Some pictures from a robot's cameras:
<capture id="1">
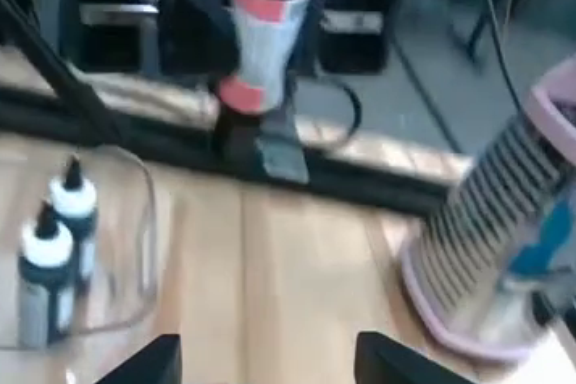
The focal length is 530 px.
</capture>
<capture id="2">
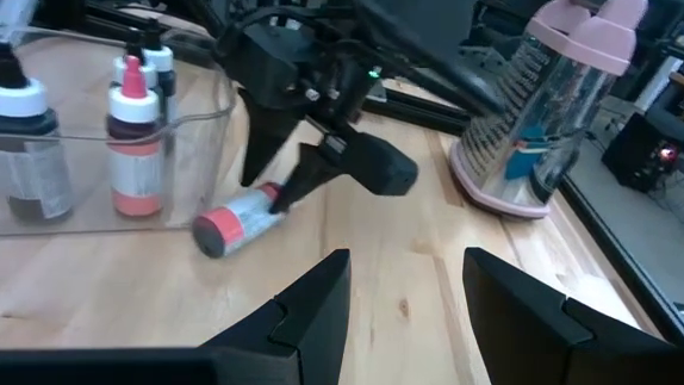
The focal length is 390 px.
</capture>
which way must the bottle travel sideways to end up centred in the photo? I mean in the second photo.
right
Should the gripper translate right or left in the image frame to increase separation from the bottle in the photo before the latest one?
right
